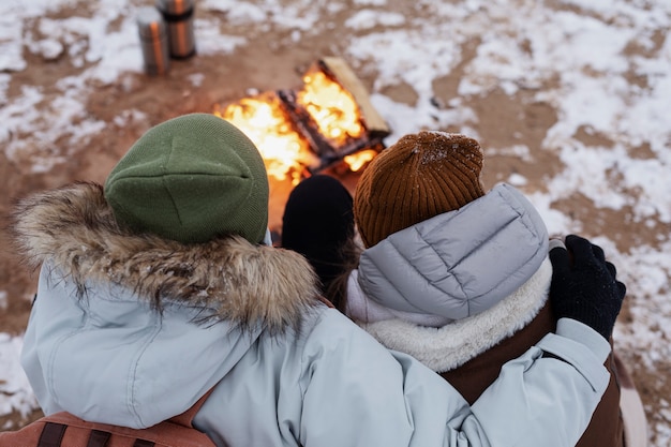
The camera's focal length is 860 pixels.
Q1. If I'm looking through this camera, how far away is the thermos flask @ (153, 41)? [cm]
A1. Maybe 211.2 cm.

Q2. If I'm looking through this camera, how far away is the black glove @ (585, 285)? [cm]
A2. Maybe 120.0 cm.

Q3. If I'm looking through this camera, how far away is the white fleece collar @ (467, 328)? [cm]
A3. Maybe 113.2 cm.

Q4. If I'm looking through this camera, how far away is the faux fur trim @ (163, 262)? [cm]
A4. Maybe 100.1 cm.

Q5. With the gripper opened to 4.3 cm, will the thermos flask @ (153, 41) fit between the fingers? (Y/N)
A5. N.

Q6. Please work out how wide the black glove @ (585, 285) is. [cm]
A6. I'd say 10.0 cm.

